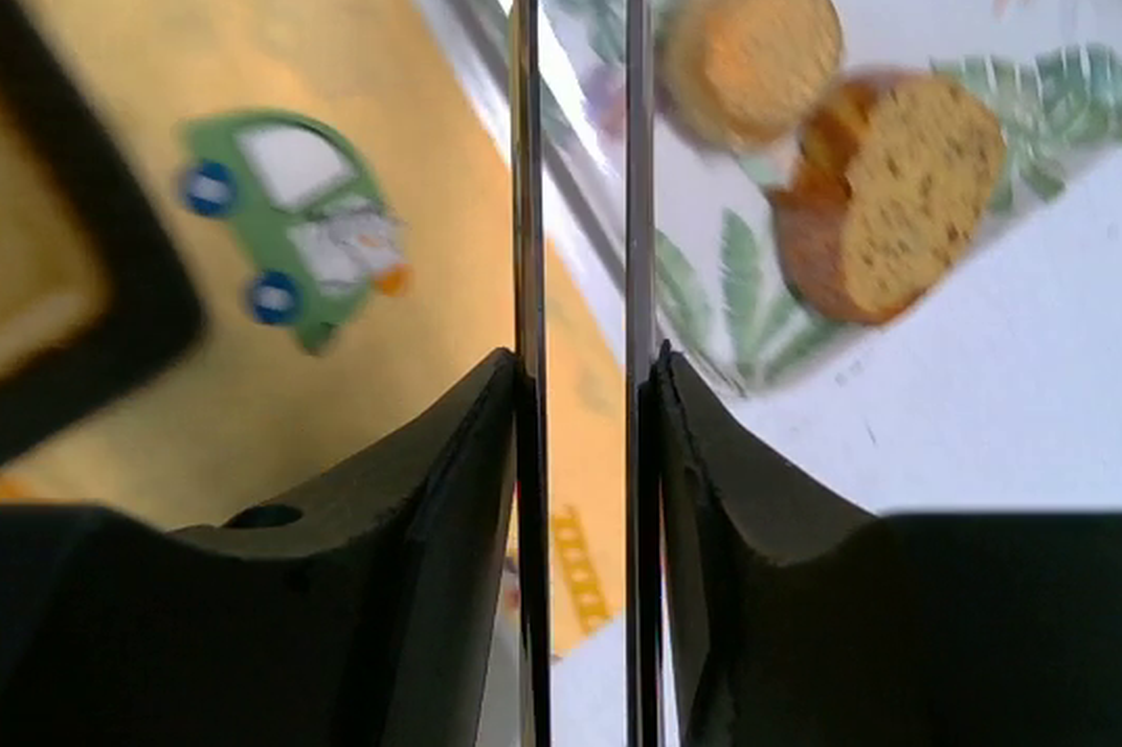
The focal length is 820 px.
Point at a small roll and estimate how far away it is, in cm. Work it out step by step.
Pixel: (748, 51)
Opposite edges: (675, 11), (822, 99)
Size in the image = sqrt((822 - 675)**2 + (99 - 11)**2) = 171 px
Physical size ~ 6.2 cm
Depth = focal length * physical size / size in the image = 820 * 6.2 / 171 = 29.7 cm
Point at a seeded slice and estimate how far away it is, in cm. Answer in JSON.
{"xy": [894, 191], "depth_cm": 32.7}
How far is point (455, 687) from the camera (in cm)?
9.5
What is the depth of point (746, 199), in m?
0.34
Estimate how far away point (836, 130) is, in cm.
32.5
